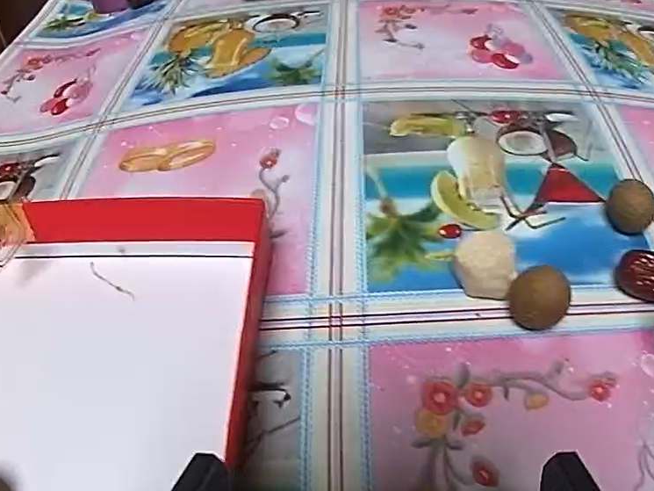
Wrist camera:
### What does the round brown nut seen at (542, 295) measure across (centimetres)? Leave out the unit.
2.2

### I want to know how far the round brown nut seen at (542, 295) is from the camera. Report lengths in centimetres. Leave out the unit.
17.3

